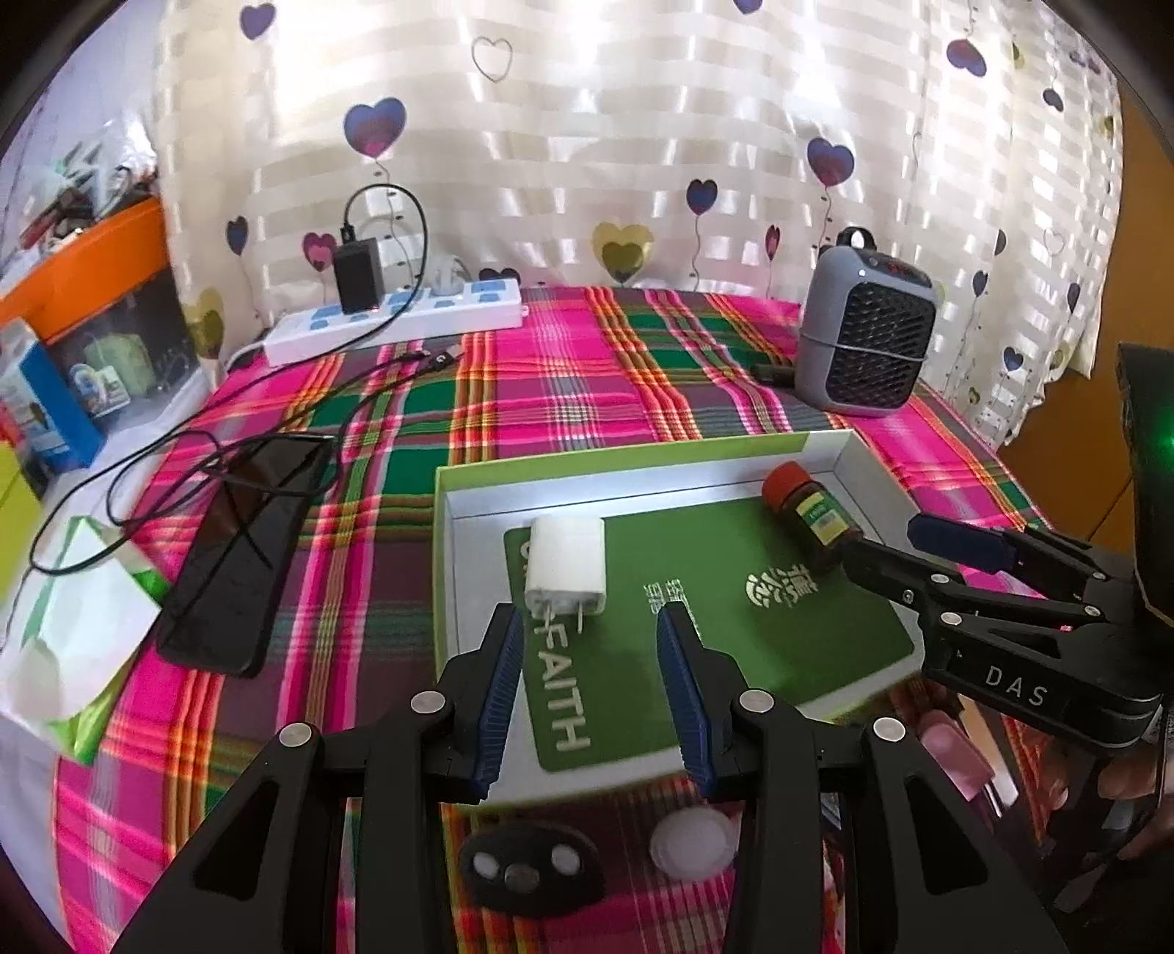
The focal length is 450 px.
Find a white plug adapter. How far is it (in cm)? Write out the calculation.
Location: (567, 567)
Edges: (565, 514), (565, 615)
Span in pixels = 615 − 514 = 101 px
True span ≈ 4.4 cm
Depth = focal length × true span / span in pixels = 450 × 4.4 / 101 = 19.6 cm
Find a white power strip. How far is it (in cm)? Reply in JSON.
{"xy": [397, 323], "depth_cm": 35.5}
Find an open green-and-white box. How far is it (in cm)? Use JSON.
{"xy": [632, 459], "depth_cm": 22.0}
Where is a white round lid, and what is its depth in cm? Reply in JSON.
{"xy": [694, 845], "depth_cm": 11.0}
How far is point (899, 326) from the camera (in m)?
0.25
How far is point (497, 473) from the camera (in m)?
0.21
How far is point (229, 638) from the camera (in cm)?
15.4
